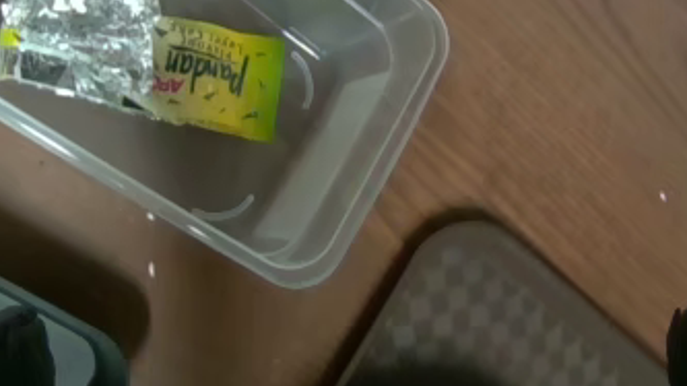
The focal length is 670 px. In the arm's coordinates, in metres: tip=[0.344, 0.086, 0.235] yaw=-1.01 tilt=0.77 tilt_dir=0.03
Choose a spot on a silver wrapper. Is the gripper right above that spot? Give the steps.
Silver wrapper: at (83, 13)
Going straight down, the gripper lands at: (121, 264)
Offset right in the image ≈ -0.027 m
Offset up in the image ≈ 0.109 m
Image right, in the arm's axes = (cos(yaw), sin(yaw)) = (cos(-1.01), sin(-1.01)) = (0.532, -0.847)
Image up, in the arm's axes = (-sin(yaw), cos(yaw)) = (0.847, 0.532)
Move = offset right × image right + offset up × image up = -0.027 × (0.532, -0.847) + 0.109 × (0.847, 0.532) = (0.078, 0.081) m
Goal = tip + move = (0.344, 0.086) + (0.078, 0.081) = (0.422, 0.167) m
Distance to move = √(0.078² + 0.081²) = 0.112 m
Lined up (within 0.02 m)? 0.112 ≥ 0.02, so no
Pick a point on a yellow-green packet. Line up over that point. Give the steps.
Yellow-green packet: at (215, 62)
Going straight down, the gripper lands at: (121, 264)
Offset right in the image ≈ 0.035 m
Offset up in the image ≈ 0.097 m
Image right, in the arm's axes = (cos(yaw), sin(yaw)) = (cos(-1.01), sin(-1.01)) = (0.532, -0.847)
Image up, in the arm's axes = (-sin(yaw), cos(yaw)) = (0.847, 0.532)
Move = offset right × image right + offset up × image up = 0.035 × (0.532, -0.847) + 0.097 × (0.847, 0.532) = (0.101, 0.022) m
Goal = tip + move = (0.344, 0.086) + (0.101, 0.022) = (0.445, 0.108) m
Distance to move = √(0.101² + 0.022²) = 0.103 m
Lined up before the move (within 0.02 m)? 0.103 ≥ 0.02, so no
